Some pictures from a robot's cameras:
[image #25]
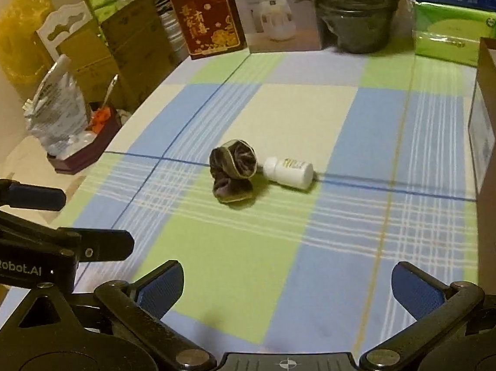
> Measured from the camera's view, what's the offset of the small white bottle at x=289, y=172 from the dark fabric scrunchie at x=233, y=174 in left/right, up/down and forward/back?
5.4 centimetres to the right, 0.2 centimetres up and 0.9 centimetres forward
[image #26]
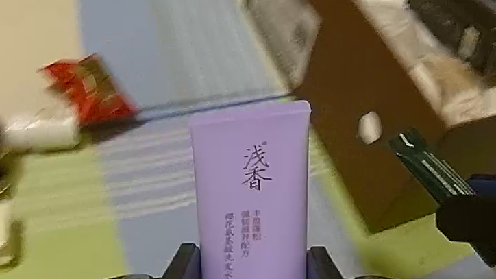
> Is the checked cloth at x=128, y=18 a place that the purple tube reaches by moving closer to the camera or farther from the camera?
Farther
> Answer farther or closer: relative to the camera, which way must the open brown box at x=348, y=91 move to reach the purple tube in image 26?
Closer
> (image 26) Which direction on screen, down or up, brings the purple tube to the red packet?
Up
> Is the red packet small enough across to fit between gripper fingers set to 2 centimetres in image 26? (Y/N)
N
